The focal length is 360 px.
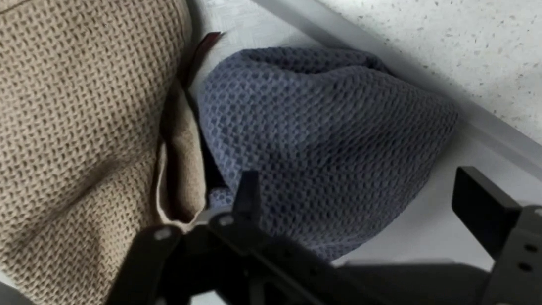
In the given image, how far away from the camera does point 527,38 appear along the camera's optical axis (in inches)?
8.63

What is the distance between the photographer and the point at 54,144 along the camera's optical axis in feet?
0.655

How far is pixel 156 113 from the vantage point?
213 millimetres

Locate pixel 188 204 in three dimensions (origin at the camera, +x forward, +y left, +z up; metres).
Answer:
(0.228, 0.051, -0.032)

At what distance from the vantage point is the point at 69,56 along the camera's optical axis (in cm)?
19.9

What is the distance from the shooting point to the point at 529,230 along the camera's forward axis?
0.325ft

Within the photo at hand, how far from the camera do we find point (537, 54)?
0.729 ft

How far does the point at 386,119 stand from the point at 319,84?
0.044 m

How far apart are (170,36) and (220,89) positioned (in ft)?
0.172

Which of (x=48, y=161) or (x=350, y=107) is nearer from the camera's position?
(x=350, y=107)

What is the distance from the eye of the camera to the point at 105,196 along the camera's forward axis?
22.9 cm

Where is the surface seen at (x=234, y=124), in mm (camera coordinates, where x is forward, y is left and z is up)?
(185, 19, 14)

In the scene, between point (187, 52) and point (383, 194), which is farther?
point (187, 52)

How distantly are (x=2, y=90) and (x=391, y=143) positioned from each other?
0.698ft

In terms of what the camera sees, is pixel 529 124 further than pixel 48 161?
Yes

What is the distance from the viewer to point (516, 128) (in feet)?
0.791

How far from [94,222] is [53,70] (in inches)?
3.68

